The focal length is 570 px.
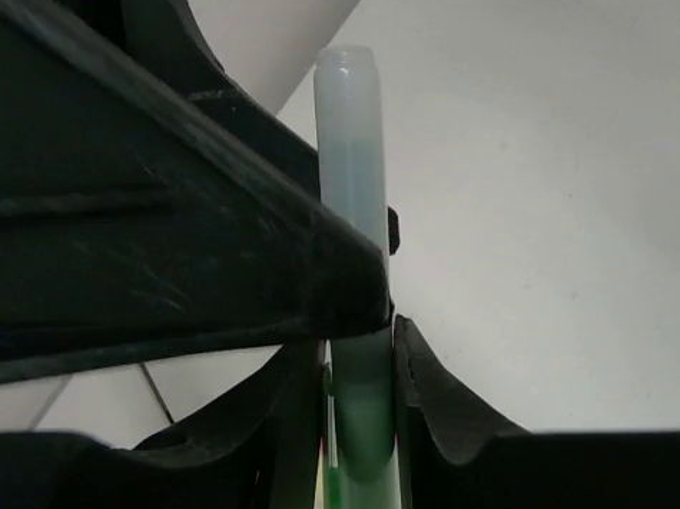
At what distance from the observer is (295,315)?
0.094 metres

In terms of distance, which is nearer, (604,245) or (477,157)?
(604,245)

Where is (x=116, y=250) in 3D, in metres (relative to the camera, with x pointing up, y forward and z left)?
(0.001, 0.094, 0.036)

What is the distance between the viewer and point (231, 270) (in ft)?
0.309

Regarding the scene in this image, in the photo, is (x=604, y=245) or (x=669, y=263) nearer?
(x=669, y=263)

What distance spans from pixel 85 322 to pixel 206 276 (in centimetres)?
2.1

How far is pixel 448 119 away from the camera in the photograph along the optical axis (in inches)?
18.70

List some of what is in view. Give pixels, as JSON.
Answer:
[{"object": "green marker stick", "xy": [357, 343]}]

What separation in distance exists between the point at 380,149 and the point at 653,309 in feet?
0.976

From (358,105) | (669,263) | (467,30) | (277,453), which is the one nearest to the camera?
(277,453)

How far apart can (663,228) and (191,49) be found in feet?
1.027

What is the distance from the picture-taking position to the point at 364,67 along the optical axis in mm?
115

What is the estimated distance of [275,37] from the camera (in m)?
0.593

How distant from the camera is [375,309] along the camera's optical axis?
0.314ft

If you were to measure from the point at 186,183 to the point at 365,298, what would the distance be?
3.4 cm

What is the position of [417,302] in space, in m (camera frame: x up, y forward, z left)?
(-0.038, 0.445, -0.062)

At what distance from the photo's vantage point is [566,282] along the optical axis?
37.9cm

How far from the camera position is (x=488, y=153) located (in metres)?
0.443
